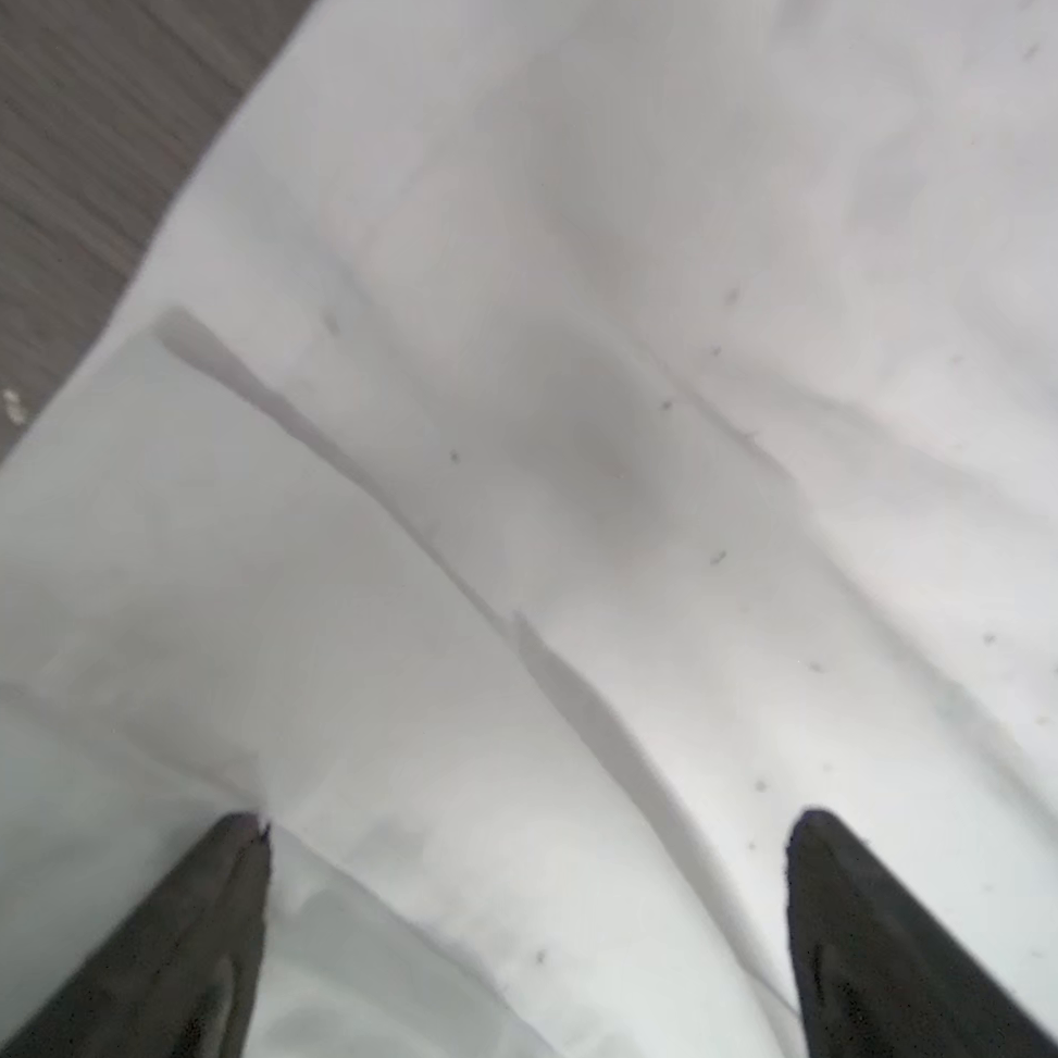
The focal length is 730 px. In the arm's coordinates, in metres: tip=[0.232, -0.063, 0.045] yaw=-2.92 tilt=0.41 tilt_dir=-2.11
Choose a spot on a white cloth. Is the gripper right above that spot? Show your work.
White cloth: pixel (814, 355)
Where the gripper would land: (442, 718)
Error right in the image: about 0.068 m
Error up in the image: about 0.059 m
Image right, in the arm's axes = (cos(yaw), sin(yaw)) = (cos(-2.92), sin(-2.92)) = (-0.976, -0.220)
Image up, in the arm's axes = (-sin(yaw), cos(yaw)) = (0.220, -0.976)
Move = error right * image right + error up * image up = 0.068 * (-0.976, -0.220) + 0.059 * (0.220, -0.976) = (-0.053, -0.073) m
New position = tip + move = (0.232, -0.063) + (-0.053, -0.073) = (0.179, -0.136) m
Length of the move = sqrt((-0.053)^2 + (-0.073)^2) = 0.090 m
Lined up (within 0.02 m)? 0.090 >= 0.02, so no
